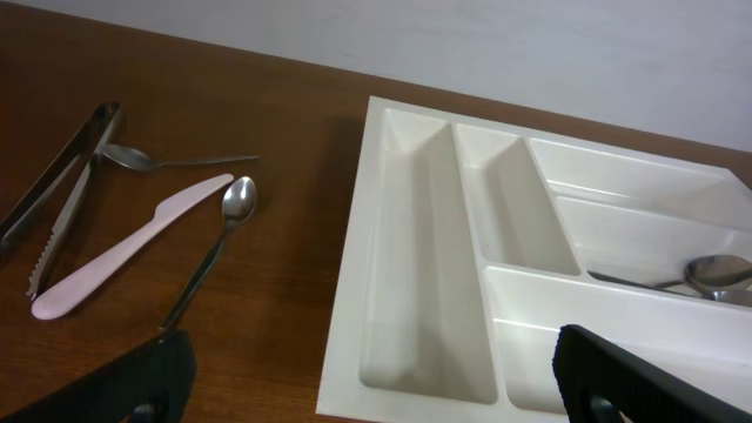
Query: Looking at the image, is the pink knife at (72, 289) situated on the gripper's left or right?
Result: left
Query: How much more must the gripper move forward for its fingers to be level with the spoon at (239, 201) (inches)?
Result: 8.2
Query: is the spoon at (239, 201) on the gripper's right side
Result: Nope.
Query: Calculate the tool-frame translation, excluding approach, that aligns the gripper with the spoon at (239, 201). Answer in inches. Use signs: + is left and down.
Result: (4.4, 2.2)
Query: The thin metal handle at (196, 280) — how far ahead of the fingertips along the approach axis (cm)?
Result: 14.5
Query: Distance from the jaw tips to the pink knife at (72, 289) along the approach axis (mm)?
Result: 118
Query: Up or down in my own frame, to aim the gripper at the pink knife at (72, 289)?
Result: down
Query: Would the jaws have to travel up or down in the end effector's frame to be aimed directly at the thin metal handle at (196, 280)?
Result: down
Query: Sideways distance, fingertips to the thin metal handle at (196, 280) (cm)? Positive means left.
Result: 12.5
